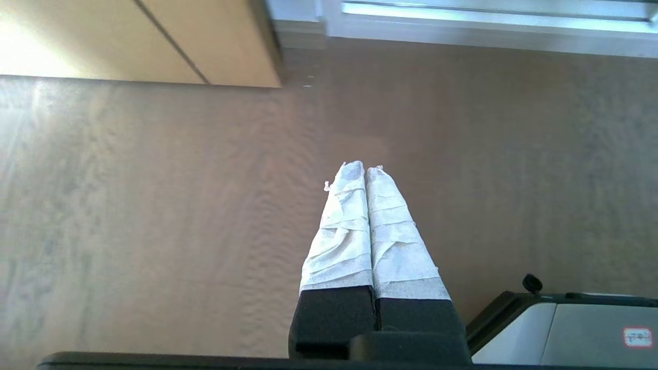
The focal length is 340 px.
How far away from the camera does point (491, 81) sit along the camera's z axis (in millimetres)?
722

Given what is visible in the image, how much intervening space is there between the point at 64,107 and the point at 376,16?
717 millimetres

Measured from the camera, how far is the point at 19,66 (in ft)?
2.25

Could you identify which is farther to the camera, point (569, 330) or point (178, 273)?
point (178, 273)

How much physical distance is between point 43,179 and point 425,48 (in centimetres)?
88.7

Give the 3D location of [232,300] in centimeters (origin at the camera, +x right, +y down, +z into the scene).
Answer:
(-19.8, 22.4, 66.4)

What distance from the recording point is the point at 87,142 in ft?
2.38

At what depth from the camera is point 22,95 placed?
2.444 feet

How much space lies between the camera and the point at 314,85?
0.73 metres

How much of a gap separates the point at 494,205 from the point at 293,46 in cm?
54.9

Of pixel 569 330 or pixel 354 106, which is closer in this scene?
pixel 569 330

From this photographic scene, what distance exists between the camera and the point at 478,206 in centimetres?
68.1

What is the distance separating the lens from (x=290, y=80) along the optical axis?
2.407ft

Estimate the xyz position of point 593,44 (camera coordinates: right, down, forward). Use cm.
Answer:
(55.9, -30.8, 70.0)

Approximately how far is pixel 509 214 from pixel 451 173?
143mm

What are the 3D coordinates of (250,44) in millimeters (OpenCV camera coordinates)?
(-134, -243, 556)

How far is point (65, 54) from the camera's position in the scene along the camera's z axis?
2.043 feet

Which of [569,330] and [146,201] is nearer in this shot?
[569,330]

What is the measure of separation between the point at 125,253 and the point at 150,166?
18.9cm

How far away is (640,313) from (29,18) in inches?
37.44

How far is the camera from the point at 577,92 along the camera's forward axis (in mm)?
713
